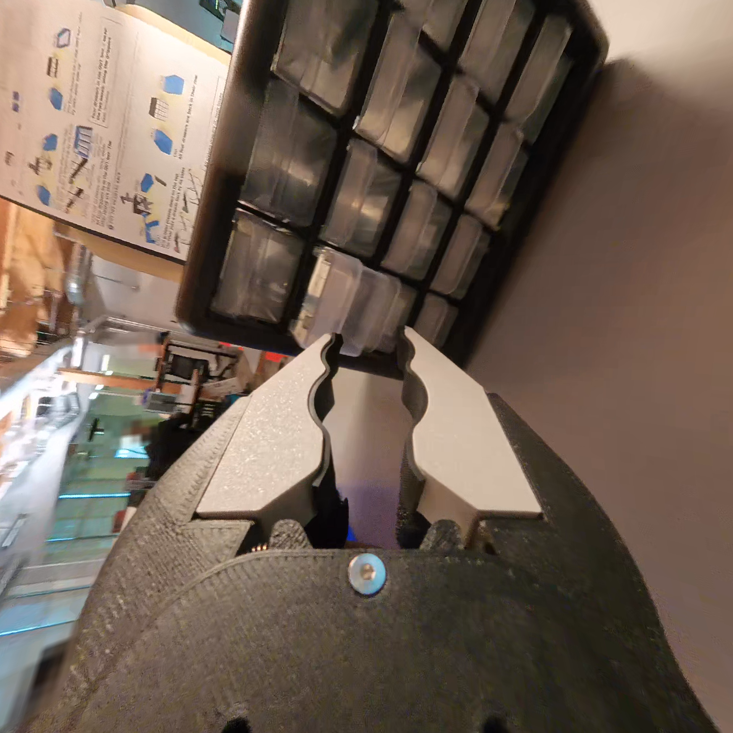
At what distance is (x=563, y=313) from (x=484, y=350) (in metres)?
0.063

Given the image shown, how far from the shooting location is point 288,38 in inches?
5.42

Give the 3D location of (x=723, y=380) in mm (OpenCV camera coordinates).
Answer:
(165, 7, 142)

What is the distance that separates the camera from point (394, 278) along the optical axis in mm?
211

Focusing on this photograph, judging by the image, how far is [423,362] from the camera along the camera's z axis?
109mm

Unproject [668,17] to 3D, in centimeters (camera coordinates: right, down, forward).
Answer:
(18.6, -21.4, 18.9)

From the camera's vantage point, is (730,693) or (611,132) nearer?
(730,693)

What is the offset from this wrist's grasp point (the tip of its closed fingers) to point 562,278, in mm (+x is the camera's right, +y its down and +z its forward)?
(135, -44, 60)

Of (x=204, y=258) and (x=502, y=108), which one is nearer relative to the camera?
(x=204, y=258)

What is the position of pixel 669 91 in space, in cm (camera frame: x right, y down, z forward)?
(17.8, -16.2, 18.1)

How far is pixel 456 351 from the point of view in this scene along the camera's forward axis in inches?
10.04

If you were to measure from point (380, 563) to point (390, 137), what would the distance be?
0.688 feet

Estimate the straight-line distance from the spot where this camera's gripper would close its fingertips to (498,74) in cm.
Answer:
19.2

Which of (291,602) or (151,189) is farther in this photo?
(151,189)

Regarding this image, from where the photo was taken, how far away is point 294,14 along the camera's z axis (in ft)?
0.444

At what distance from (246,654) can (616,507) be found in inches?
7.75

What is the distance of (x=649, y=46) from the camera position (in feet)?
0.637

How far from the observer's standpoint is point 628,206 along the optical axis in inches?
7.37

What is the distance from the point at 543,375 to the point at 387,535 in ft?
0.696

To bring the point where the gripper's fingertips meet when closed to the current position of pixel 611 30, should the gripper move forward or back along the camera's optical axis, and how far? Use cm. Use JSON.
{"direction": "forward", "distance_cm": 6.4}

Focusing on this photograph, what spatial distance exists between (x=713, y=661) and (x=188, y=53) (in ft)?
2.448

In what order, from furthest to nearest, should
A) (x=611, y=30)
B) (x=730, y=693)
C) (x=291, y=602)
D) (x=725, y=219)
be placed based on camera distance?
(x=611, y=30) → (x=725, y=219) → (x=730, y=693) → (x=291, y=602)

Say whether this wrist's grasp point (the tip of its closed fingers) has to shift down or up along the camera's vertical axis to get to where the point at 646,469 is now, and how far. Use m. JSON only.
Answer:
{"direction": "down", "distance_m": 0.069}

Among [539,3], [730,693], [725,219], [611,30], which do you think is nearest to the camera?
[730,693]

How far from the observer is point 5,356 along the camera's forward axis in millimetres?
4743

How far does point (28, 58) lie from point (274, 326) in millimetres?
644

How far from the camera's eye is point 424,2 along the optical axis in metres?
0.160
